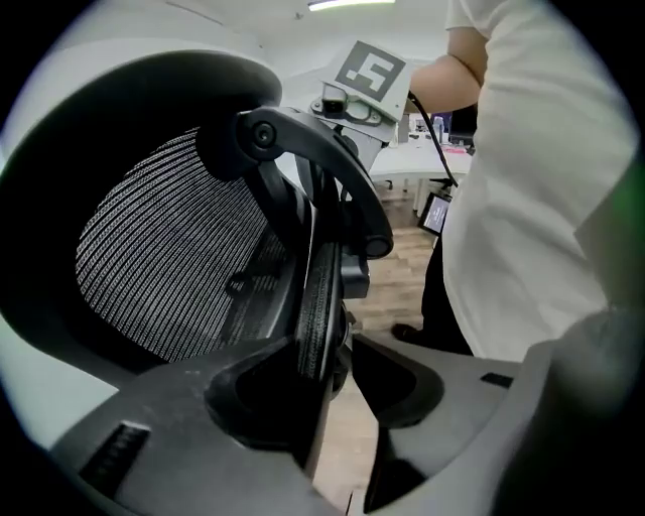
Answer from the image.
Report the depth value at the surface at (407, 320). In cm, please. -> Maybe 107.2 cm.
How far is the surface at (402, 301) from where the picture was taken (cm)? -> It's about 117.5 cm away.
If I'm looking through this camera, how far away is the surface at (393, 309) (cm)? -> 116.0 cm from the camera.
